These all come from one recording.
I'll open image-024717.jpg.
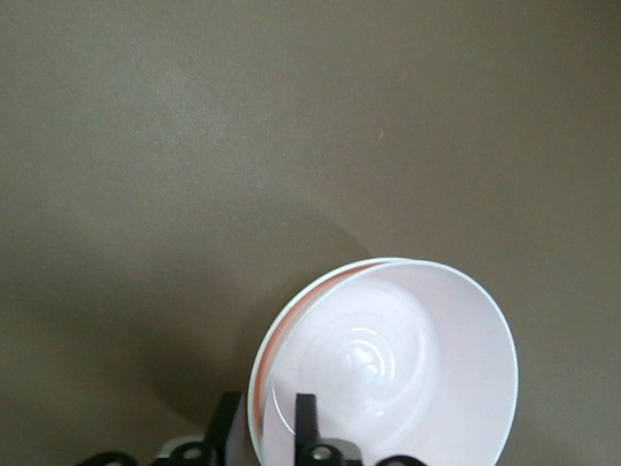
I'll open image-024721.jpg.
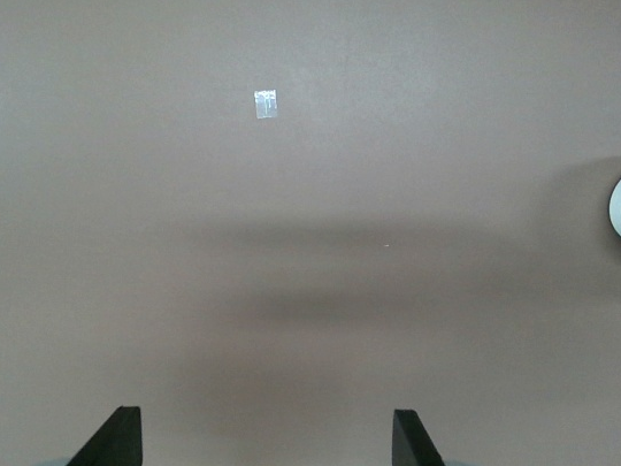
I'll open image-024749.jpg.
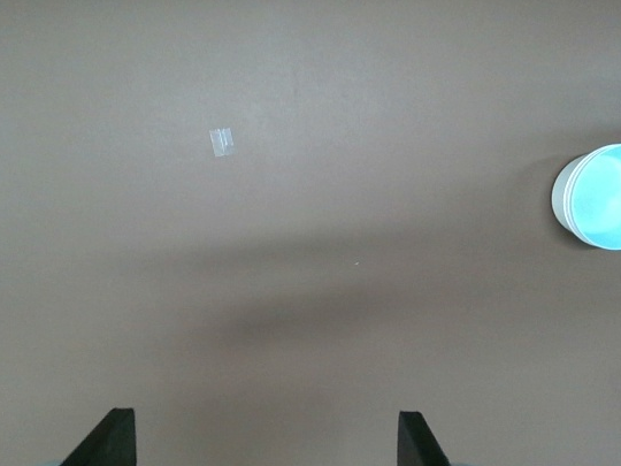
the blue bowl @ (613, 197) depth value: 21.7 in.
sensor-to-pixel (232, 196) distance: 21.0 in.
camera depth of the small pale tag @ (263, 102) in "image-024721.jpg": 20.3 in.
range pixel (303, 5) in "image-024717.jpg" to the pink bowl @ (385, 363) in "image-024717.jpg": 7.0 in.
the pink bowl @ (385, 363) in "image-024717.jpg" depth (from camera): 8.5 in.
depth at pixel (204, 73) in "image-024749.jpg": 20.1 in.
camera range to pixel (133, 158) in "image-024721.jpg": 21.1 in.
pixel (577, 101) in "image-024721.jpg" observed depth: 19.5 in.
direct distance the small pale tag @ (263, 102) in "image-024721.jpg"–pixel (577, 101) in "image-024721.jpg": 13.6 in.
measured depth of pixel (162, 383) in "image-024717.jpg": 8.0 in.
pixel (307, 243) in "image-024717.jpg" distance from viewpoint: 8.7 in.
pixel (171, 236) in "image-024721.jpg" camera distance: 21.7 in.
